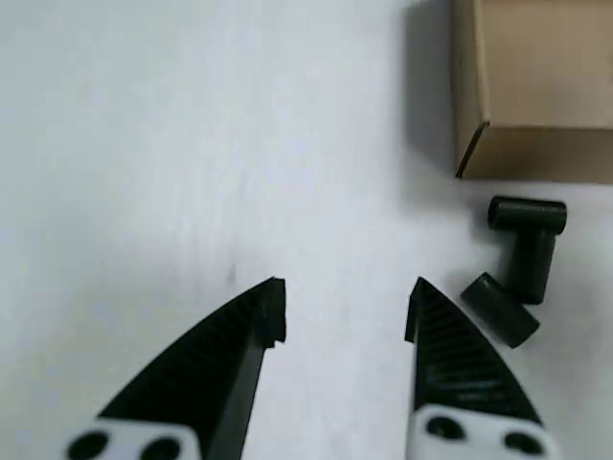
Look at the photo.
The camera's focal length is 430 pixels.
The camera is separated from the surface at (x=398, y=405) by 8 inches.
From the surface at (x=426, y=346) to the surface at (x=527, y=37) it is 10 inches.
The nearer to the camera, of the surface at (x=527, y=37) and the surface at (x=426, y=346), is the surface at (x=426, y=346).
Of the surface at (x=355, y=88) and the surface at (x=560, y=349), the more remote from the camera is the surface at (x=355, y=88).
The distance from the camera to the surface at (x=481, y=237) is 9 inches.
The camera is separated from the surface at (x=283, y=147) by 11 inches.
